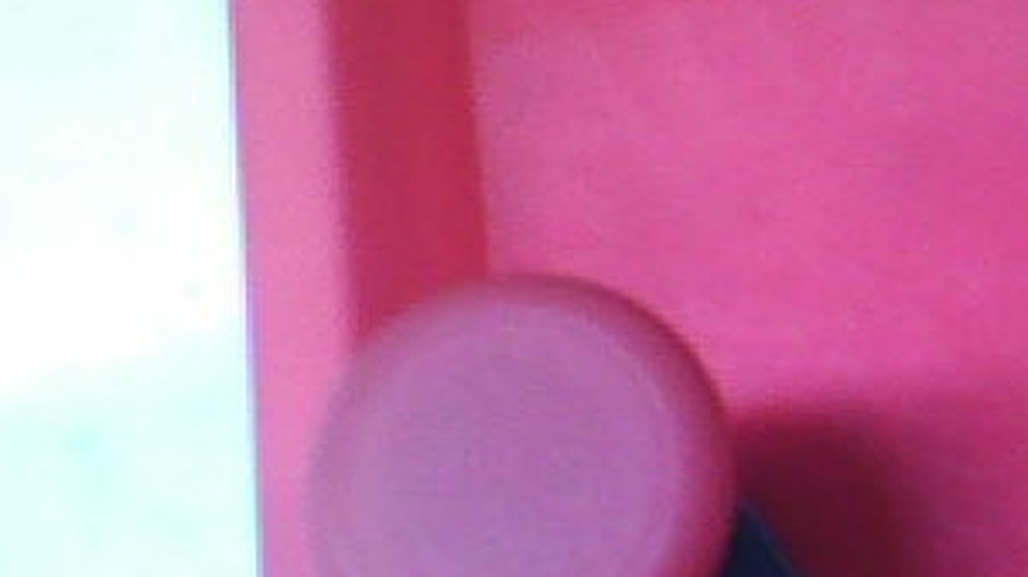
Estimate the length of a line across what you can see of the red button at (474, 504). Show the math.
True size ≈ 3.6 cm
Opposite edges: (322, 551), (724, 427)
Apparent size = sqrt((724 - 322)^2 + (551 - 427)^2) = 421 px
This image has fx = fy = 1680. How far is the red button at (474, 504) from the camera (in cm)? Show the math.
Depth = focal length * true size / apparent size = 1680 * 3.6 / 421 = 14.4 cm
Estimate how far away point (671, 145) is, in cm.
23.3
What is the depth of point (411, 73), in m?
0.228
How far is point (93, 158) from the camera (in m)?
0.251
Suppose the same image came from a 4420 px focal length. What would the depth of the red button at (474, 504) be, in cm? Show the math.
Depth = focal length * true size / apparent size = 4420 * 3.6 / 421 = 37.8 cm
